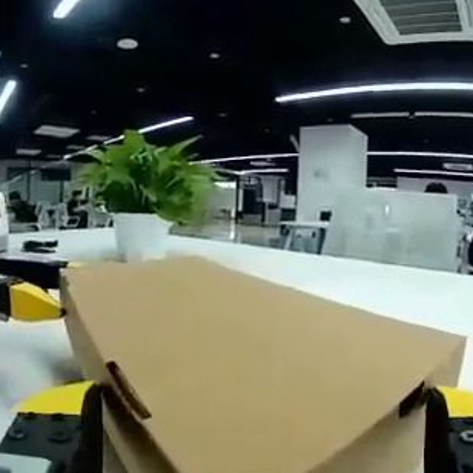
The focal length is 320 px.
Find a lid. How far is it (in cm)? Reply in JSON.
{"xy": [254, 377], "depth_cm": 11.5}
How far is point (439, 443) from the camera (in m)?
0.071
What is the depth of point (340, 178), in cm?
508.7
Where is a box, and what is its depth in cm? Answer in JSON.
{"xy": [264, 412], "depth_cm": 9.3}
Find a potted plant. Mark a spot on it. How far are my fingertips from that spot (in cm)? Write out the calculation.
Where the fingertips would meet: at (277, 376), depth ≈ 12.8 cm
Potted plant: at (152, 186), depth ≈ 72.9 cm
Forward = object depth - fingertip depth = 72.9 - 12.8 = 60.1 cm
Right of the fingertips ≈ -24.2 cm
Down from the fingertips ≈ -19.3 cm
Straight-line distance = √(forward² + right² + down²) = √(60.1² + (-24.2)² + (-19.3)²) = 67.6 cm
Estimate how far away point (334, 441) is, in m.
0.079
